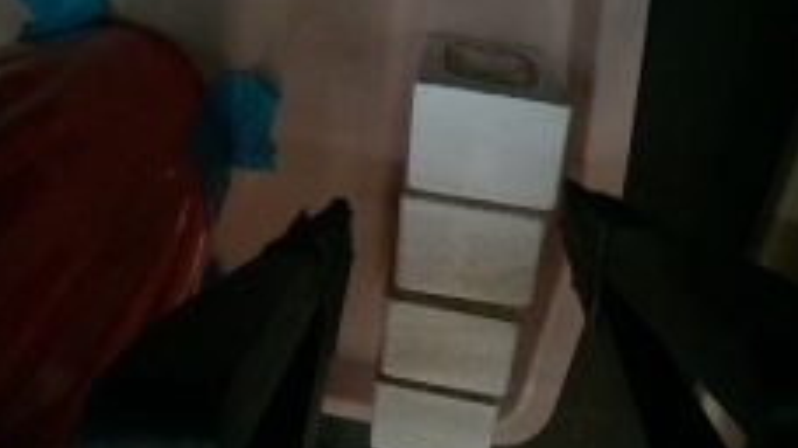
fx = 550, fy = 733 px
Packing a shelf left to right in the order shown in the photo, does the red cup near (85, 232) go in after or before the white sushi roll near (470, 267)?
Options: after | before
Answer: before
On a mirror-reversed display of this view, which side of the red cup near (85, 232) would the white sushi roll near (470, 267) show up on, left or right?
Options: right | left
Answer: left
